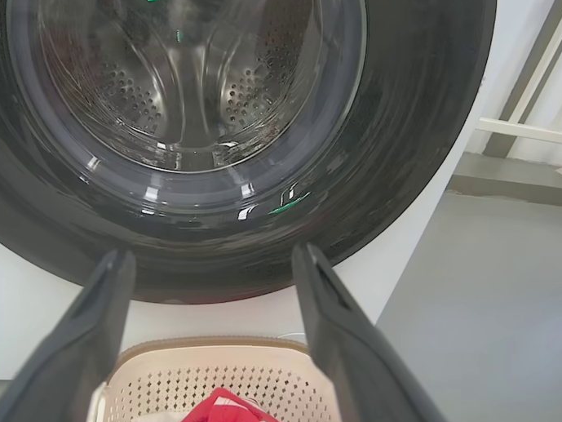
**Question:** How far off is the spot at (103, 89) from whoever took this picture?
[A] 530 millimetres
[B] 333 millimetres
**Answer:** [B] 333 millimetres

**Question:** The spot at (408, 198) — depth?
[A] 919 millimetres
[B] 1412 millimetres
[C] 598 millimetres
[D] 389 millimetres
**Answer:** [D] 389 millimetres

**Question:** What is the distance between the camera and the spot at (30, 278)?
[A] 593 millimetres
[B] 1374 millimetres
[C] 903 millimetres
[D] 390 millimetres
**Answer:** [D] 390 millimetres

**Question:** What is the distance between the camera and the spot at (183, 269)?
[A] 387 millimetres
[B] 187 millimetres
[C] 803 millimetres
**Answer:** [A] 387 millimetres

